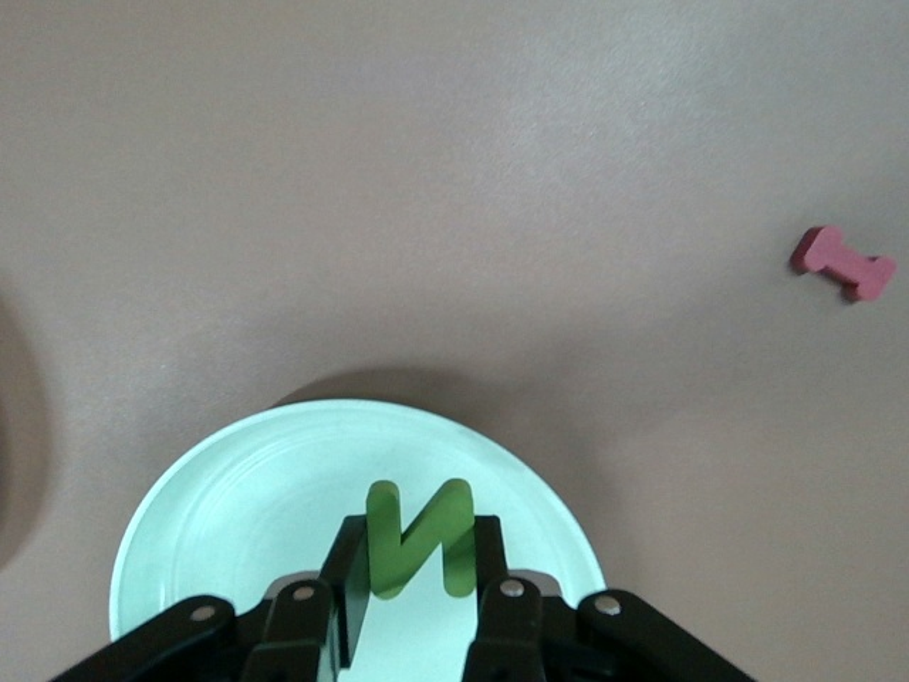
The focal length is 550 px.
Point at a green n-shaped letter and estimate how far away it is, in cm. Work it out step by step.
Position in the image: (443, 524)
Edge pixels: (369, 541), (474, 537)
Size in the image = √((474 - 369)² + (541 - 537)²) = 105 px
Actual size ≈ 2.8 cm
Distance = focal length × actual size / size in the image = 550 × 2.8 / 105 = 14.7 cm
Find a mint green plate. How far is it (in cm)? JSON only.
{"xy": [247, 510], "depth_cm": 23.1}
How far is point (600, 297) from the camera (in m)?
0.216
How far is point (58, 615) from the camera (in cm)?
25.4
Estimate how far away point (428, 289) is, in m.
0.219
